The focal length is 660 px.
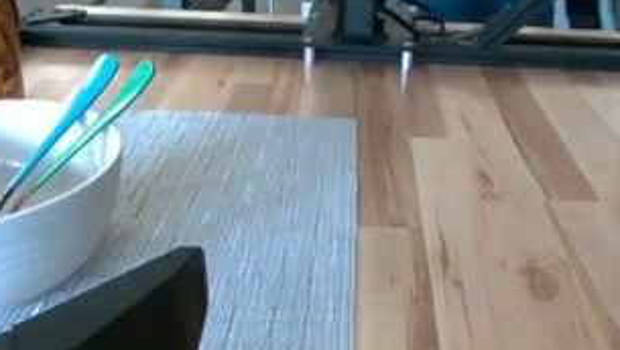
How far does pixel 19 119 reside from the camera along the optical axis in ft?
1.41

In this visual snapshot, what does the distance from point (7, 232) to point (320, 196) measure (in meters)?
0.21

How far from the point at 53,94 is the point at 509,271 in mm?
449

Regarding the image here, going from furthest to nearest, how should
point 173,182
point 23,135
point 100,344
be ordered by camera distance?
1. point 173,182
2. point 23,135
3. point 100,344

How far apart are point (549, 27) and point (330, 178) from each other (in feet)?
1.46

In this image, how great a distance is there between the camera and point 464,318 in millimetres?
345

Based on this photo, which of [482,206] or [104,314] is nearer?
[104,314]

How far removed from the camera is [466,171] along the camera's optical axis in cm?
49.8

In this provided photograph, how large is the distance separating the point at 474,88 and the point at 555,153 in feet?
0.51

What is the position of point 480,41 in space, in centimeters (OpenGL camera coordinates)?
(19.6, 15.2, -73.4)

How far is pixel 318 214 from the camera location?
0.44 metres

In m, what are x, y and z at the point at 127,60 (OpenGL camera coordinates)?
(-0.191, 0.122, -0.732)

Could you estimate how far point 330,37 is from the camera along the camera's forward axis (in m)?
0.74

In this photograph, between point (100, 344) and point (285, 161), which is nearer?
point (100, 344)

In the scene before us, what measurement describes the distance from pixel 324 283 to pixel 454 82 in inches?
14.80

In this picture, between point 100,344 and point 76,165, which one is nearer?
point 100,344

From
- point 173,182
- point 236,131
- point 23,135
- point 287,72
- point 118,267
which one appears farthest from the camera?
point 287,72

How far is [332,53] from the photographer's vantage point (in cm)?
74.2

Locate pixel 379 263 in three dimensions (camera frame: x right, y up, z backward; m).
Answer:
(0.042, -0.053, -0.393)

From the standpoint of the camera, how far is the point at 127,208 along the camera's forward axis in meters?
0.45

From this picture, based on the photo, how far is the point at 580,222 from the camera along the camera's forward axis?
0.43 metres

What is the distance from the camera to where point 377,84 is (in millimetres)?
671

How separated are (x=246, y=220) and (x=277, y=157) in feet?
0.31
